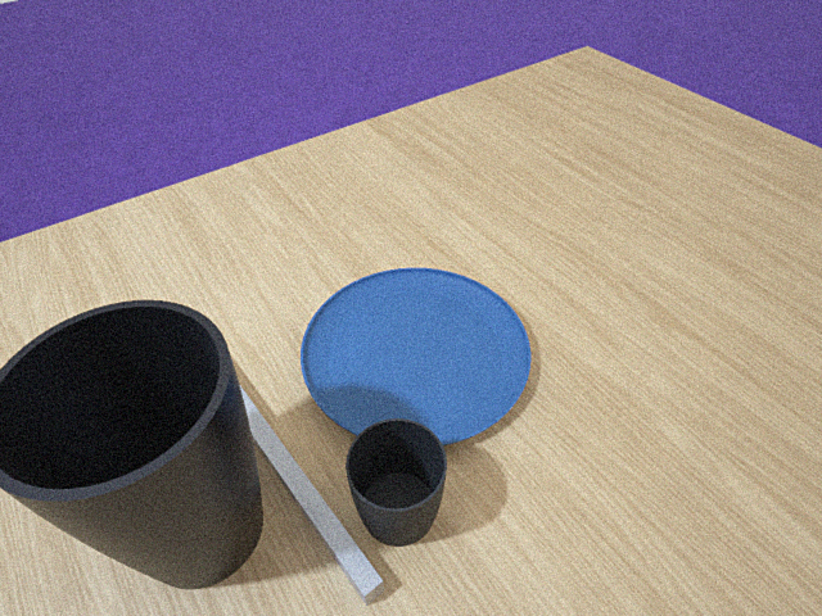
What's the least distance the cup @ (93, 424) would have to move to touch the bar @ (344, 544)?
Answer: ~0.01 meters
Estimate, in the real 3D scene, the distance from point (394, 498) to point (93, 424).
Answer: ~0.15 meters
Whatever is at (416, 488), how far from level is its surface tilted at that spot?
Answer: ~1 degree
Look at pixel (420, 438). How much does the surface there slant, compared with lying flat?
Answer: ~89 degrees
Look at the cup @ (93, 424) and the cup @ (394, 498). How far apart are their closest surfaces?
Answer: ~0.04 meters
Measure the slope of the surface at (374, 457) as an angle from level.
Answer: ~86 degrees
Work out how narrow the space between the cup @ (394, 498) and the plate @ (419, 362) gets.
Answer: ~0.01 meters
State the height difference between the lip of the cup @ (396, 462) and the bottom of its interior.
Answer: ~0.05 meters
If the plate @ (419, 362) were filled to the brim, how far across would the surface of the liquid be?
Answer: ~0.15 meters
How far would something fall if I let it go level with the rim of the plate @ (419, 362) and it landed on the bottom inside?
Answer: ~0.01 meters
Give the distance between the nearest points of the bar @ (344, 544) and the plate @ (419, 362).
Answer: ~0.03 meters
